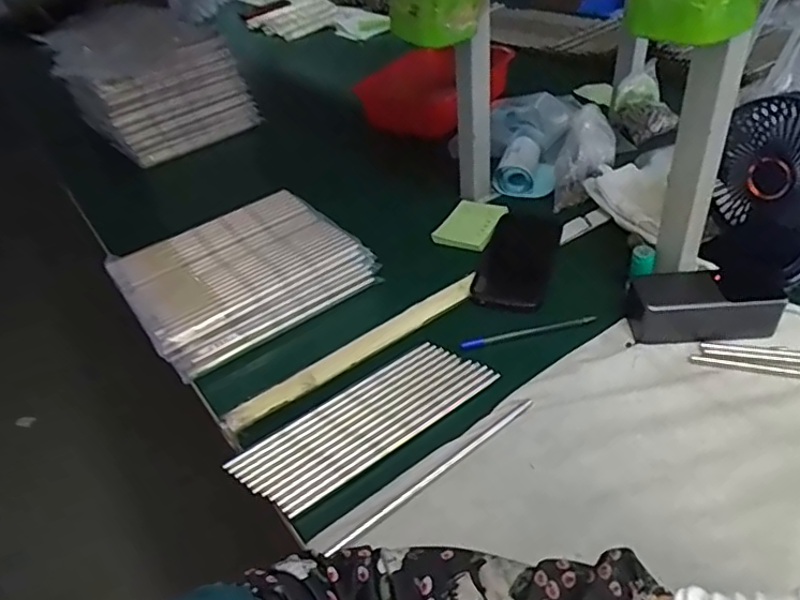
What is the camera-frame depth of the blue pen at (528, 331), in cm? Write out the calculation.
Opposite edges: (460, 346), (597, 317)
Real size across the view ≈ 14.2 cm
Size in pixels = √((597 - 460)² + (346 - 317)²) = 140 px
Focal length ≈ 600 px
Depth = focal length · real size / size in pixels = 600 · 14.2 / 140 = 60.9 cm
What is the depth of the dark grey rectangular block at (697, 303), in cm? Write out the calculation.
Opposite edges: (625, 310), (787, 301)
Real size across the view ≈ 15.7 cm
Size in pixels = √((787 - 625)² + (310 - 301)²) = 162 px
Depth = focal length · real size / size in pixels = 600 · 15.7 / 162 = 58.1 cm
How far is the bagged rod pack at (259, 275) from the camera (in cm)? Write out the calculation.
Opposite edges: (154, 349), (359, 241)
Real size across the view ≈ 26.9 cm
Size in pixels = √((359 - 154)² + (349 - 241)²) = 232 px
Depth = focal length · real size / size in pixels = 600 · 26.9 / 232 = 69.6 cm
